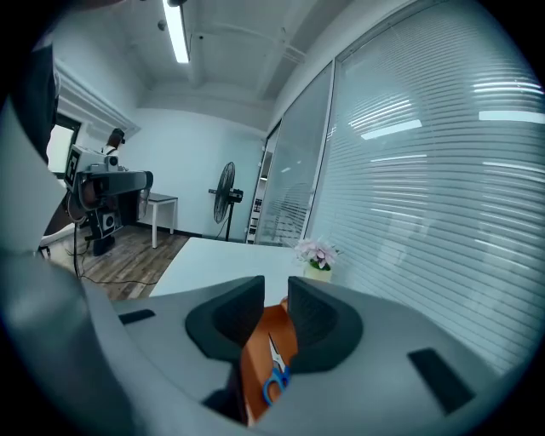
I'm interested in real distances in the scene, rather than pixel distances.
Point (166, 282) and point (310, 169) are 900 millimetres apart.
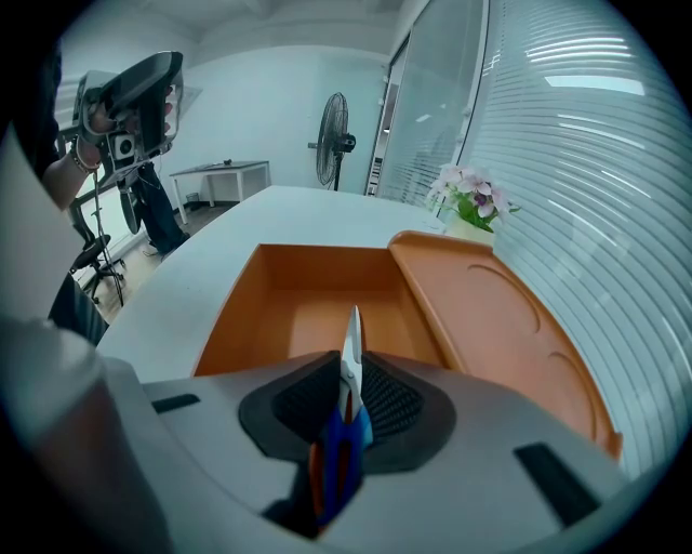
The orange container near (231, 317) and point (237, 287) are 20 millimetres apart.
